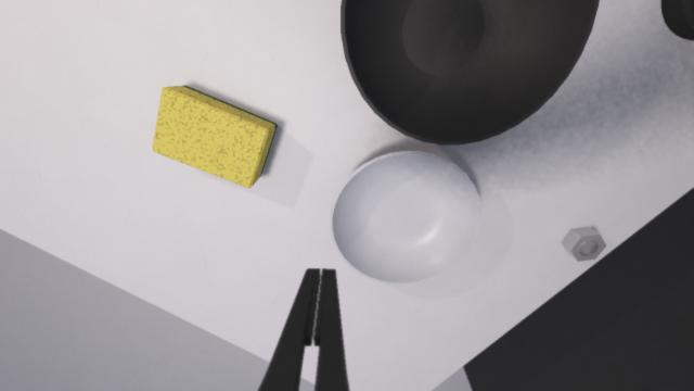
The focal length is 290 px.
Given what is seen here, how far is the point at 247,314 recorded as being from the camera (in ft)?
1.253

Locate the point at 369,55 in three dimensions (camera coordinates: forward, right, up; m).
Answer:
(0.240, 0.018, 0.114)

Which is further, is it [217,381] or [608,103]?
[217,381]

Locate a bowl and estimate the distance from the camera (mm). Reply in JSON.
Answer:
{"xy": [405, 217], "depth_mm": 319}

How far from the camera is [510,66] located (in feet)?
0.806

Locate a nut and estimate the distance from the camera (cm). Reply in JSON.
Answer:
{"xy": [587, 248], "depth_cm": 32.7}

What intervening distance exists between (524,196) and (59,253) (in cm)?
53.9

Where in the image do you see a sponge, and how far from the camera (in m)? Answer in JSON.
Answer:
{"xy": [211, 135], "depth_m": 0.256}

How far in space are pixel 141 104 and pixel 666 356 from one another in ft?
2.589

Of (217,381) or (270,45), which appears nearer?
(270,45)

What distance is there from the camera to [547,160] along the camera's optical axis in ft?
0.972

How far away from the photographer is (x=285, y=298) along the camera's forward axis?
0.370m

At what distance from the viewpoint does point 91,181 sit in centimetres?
31.3

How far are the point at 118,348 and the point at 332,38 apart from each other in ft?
6.971

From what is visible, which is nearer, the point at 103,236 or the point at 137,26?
the point at 137,26

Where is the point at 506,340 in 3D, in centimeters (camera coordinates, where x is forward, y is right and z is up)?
(68.3, 37.3, -33.8)

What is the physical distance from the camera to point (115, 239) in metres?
0.341

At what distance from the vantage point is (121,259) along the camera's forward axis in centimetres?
35.1

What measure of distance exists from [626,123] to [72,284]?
6.892 ft

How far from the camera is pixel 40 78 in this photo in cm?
27.4
